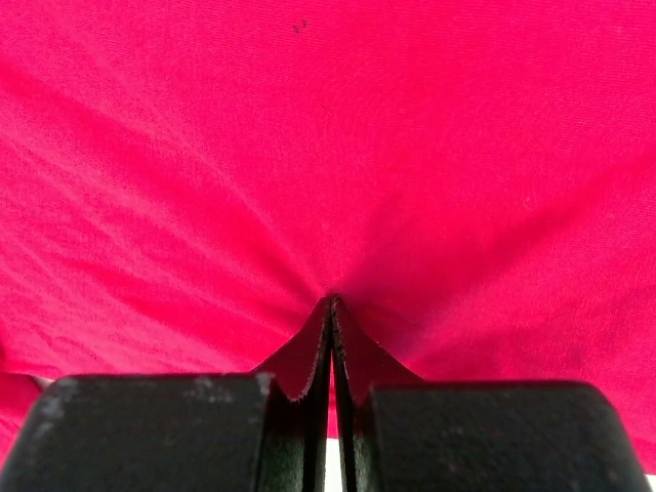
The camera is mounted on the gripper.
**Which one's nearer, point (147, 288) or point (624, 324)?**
point (624, 324)

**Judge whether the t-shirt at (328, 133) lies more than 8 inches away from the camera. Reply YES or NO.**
NO

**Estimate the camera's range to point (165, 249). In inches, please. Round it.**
6

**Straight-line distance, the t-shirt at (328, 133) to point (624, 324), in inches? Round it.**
4

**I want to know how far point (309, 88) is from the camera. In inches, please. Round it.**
4

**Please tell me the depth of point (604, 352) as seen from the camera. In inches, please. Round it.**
5

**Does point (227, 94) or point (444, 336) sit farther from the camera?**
point (444, 336)

